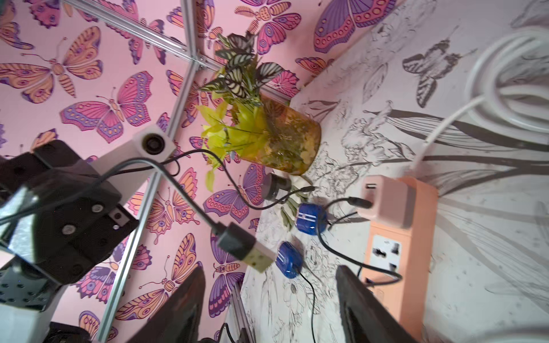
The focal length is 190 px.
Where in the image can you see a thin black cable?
(167,169)

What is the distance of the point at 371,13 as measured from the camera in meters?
0.402

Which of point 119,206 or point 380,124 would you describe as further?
point 380,124

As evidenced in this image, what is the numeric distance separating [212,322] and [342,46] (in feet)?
3.210

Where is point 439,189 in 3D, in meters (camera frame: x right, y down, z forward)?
(0.178, 0.021, 0.201)

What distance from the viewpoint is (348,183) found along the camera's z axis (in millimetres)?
333

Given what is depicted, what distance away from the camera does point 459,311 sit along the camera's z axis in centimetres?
16.3

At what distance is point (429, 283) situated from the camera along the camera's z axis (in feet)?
0.614

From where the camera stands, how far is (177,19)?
0.601 m

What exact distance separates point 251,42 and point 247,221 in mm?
605

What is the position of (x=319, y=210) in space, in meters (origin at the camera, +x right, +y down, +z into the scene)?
(0.090, 0.072, 0.349)

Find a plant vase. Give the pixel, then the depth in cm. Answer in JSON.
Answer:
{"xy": [285, 142], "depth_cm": 43.9}

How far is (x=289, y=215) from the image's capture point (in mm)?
466

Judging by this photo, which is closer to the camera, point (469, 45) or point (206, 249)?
point (469, 45)

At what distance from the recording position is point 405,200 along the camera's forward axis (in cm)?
18.5

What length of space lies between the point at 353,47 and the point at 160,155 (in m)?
0.460

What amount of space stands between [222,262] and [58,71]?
2.689 ft

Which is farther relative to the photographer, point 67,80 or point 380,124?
point 67,80

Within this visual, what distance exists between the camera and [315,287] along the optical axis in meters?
0.335
